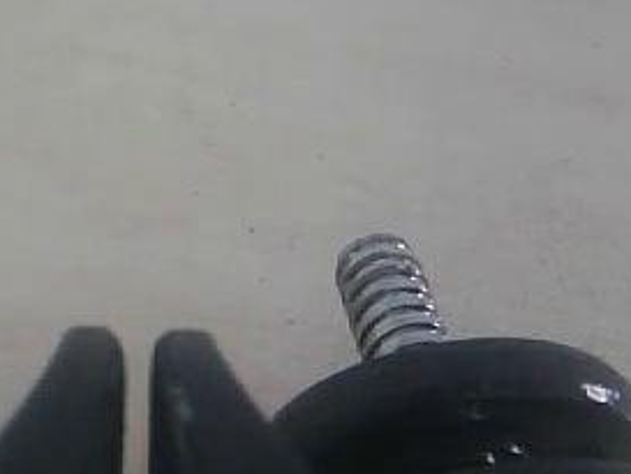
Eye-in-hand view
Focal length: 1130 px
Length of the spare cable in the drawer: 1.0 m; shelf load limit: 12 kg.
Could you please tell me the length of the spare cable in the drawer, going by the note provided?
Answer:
The spare cable in the drawer is 1.0 m long.
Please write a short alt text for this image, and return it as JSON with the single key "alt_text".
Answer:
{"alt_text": "Two dark gripper fingertips next to a glossy black rounded object with a threaded metal rod, on a pale background"}
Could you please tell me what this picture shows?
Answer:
It is a close-up of a glossy black rounded object with a shiny threaded metal rod sticking out of it, beside two dark gripper fingertips, against a plain pale surface.
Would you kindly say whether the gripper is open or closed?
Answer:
Nearly closed, with a narrow gap
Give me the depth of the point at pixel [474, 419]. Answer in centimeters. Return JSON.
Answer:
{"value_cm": 26}
